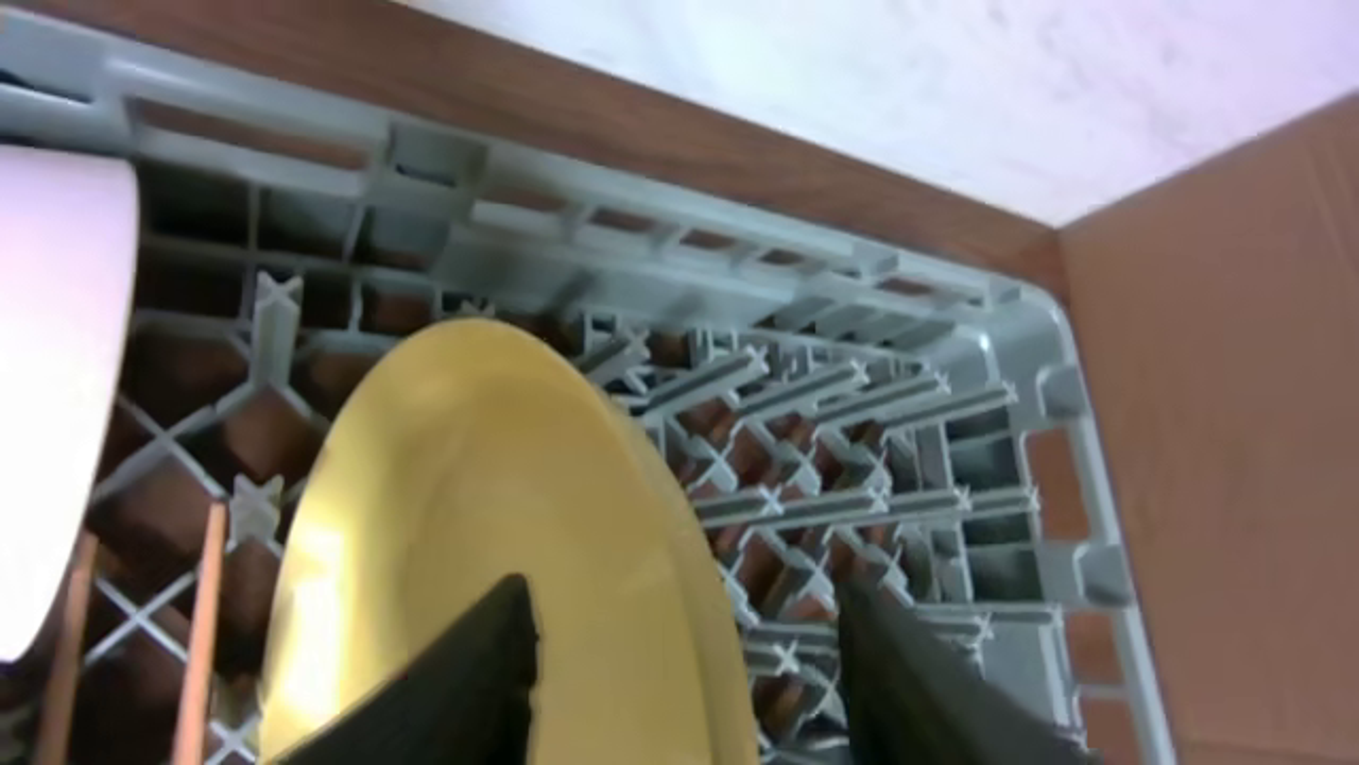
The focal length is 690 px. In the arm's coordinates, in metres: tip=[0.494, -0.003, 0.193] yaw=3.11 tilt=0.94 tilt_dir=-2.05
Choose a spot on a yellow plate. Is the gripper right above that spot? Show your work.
Yellow plate: at (489, 477)
Spot straight below the gripper: (407, 646)
Gap right in the image ≈ -0.007 m (measured parallel to the ground, though from here the point appears right of the landing spot)
Gap up in the image ≈ 0.038 m
Image right, in the arm's axes = (cos(yaw), sin(yaw)) = (cos(3.11), sin(3.11)) = (-1.000, 0.032)
Image up, in the arm's axes = (-sin(yaw), cos(yaw)) = (-0.032, -1.000)
Move = gap right * image right + gap up * image up = -0.007 * (-1.000, 0.032) + 0.038 * (-0.032, -1.000) = (0.006, -0.038) m
Target = tip + move = (0.494, -0.003) + (0.006, -0.038) = (0.500, -0.041) m
Length of the move = sqrt(0.006^2 + (-0.038)^2) = 0.038 m
Lined up (within 0.02 m)? 0.038 >= 0.02, so no
